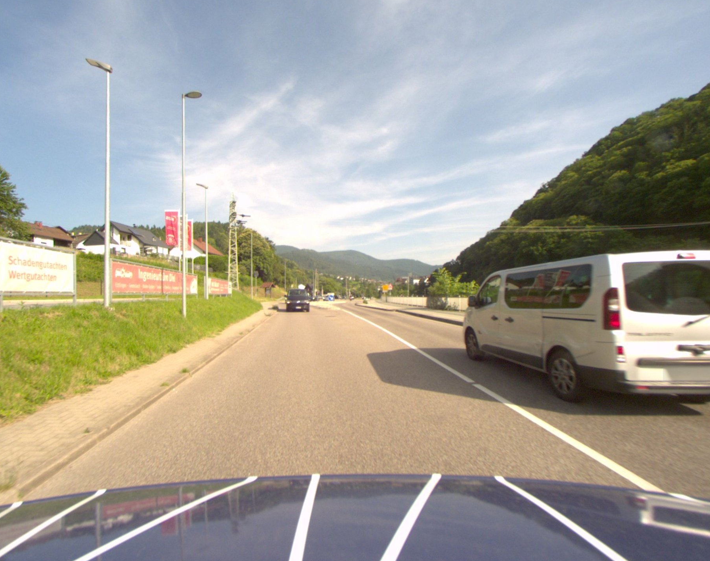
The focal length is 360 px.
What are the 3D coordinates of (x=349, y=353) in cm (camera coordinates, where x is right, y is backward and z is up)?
(-22, -982, -202)

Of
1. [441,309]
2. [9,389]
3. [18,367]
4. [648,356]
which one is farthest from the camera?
[441,309]

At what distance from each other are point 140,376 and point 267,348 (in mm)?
4292

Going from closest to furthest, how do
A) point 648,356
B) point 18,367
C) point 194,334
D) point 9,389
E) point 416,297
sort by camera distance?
1. point 648,356
2. point 9,389
3. point 18,367
4. point 194,334
5. point 416,297

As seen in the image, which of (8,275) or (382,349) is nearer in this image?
(8,275)

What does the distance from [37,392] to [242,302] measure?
70.1ft

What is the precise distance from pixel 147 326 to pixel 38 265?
3.08 m

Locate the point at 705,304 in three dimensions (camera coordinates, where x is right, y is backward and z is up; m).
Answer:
(2.85, -3.29, -0.21)

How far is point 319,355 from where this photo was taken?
9426 mm

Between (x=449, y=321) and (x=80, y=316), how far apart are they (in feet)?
52.0

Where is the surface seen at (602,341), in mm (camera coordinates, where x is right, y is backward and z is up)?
(2795, -4423, -712)

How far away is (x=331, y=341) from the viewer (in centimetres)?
1209

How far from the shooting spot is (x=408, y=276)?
140 feet

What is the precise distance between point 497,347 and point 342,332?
336 inches

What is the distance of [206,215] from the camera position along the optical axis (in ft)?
59.1

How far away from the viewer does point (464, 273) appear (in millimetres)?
29895

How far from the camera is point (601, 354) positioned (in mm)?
4426

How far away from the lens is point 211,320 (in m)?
14.2

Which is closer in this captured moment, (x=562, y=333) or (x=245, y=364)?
(x=562, y=333)

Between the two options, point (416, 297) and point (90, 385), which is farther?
point (416, 297)

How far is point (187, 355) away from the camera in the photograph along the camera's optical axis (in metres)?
8.80

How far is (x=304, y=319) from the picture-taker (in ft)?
70.4

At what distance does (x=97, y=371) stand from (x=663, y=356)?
790 cm
